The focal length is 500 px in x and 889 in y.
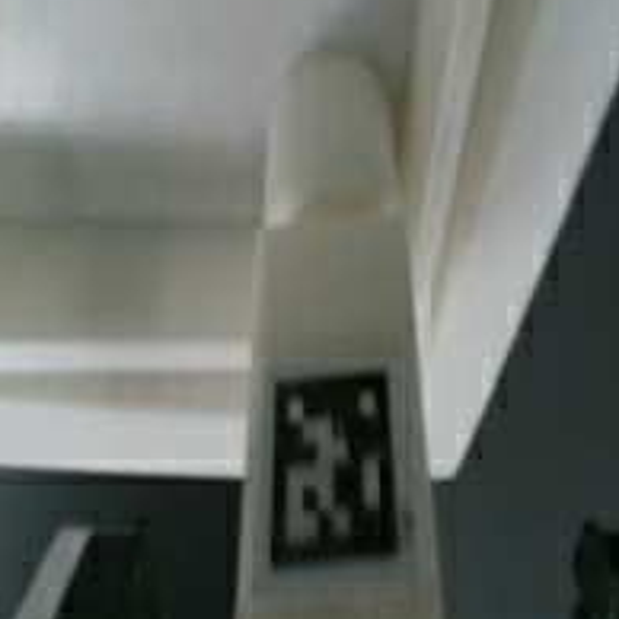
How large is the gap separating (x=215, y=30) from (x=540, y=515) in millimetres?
200

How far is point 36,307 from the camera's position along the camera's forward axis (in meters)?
0.135

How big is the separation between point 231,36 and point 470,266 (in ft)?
0.212

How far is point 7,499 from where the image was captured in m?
0.220

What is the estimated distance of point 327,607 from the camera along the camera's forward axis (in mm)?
72

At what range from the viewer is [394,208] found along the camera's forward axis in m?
0.107

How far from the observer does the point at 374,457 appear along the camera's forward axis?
3.11 inches

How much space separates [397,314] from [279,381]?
0.86 inches

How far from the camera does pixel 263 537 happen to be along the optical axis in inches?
2.98

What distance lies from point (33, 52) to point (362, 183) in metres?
0.080

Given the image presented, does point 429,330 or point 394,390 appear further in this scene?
point 429,330

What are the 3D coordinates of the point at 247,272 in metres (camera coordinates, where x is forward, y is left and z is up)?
(0.140, 0.017, 0.006)

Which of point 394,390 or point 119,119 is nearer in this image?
point 394,390

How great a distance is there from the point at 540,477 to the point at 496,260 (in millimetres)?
128

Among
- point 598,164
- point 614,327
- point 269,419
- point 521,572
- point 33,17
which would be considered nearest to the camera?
point 269,419

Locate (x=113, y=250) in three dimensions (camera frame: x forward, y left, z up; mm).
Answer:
(142, 54, 9)

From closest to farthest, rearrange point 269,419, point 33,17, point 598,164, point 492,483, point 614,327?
point 269,419 → point 33,17 → point 598,164 → point 614,327 → point 492,483

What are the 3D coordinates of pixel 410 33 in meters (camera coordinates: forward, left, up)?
(0.119, -0.024, 0.037)

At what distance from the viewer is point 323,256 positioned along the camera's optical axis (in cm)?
9.5

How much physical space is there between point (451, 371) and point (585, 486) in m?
0.128

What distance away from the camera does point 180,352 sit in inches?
5.23

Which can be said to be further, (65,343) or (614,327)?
(614,327)

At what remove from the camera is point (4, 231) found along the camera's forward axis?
5.65 inches
